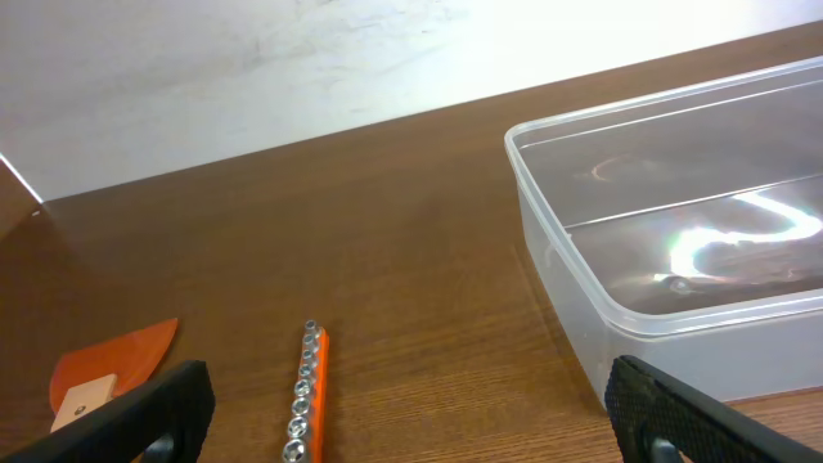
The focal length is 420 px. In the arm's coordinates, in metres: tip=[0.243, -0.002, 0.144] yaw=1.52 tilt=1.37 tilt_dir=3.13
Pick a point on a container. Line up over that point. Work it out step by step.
Container: at (670, 178)
Spot straight below the gripper: below the picture
Error right in the picture ≈ 0.182 m
Error up in the picture ≈ 0.230 m
Picture right, in the arm's axes = (cos(yaw), sin(yaw)) = (cos(1.52), sin(1.52)) = (0.051, 0.999)
Picture up, in the arm's axes = (-sin(yaw), cos(yaw)) = (-0.999, 0.051)
Move = error right × picture right + error up × picture up = 0.182 × (0.051, 0.999) + 0.230 × (-0.999, 0.051) = (-0.220, 0.194) m
New position = tip + move = (0.243, -0.002) + (-0.220, 0.194) = (0.023, 0.192) m
Length of the move = √((-0.220)² + 0.194²) = 0.293 m
Lined up before moving (within 0.02 m)? 0.293 ≥ 0.02, so no
